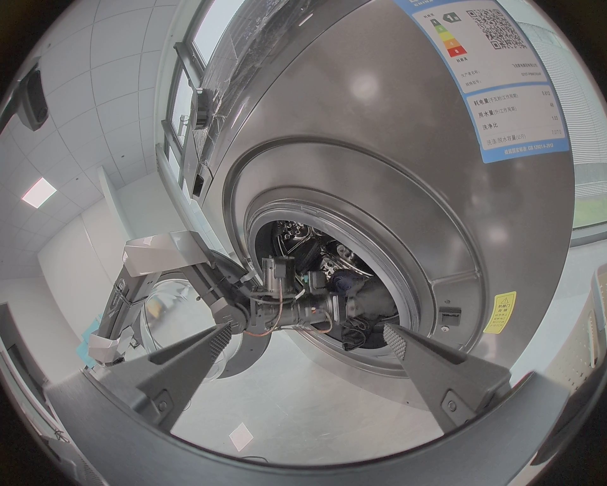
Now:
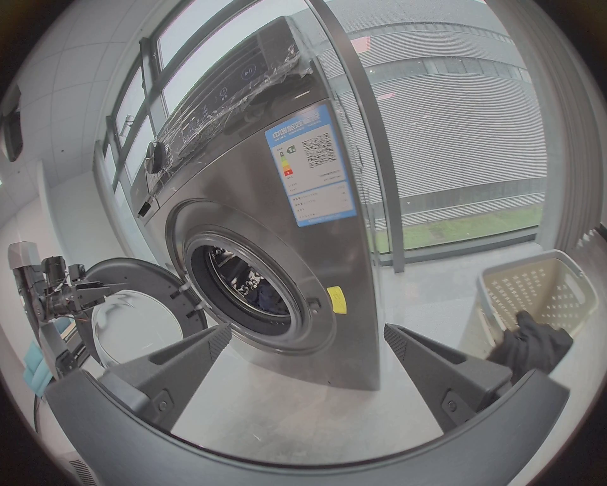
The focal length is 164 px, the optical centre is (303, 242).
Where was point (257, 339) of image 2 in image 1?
[328, 343]
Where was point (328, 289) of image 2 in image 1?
[497, 298]
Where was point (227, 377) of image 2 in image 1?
[285, 373]
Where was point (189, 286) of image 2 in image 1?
[252, 276]
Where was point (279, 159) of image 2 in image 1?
[432, 30]
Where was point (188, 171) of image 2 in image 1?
[247, 102]
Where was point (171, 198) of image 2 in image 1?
[226, 155]
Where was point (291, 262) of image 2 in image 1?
[439, 245]
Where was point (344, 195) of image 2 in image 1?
moved
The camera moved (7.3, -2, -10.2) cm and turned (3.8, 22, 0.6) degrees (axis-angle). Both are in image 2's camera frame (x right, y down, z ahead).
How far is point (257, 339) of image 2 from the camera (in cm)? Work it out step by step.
In image 1: (328, 343)
Lens distortion: too large to triangulate
Depth by eye: about 41.7 cm
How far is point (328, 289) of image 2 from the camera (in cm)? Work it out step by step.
In image 1: (497, 298)
Lens distortion: too large to triangulate
Depth by eye: about 22.3 cm
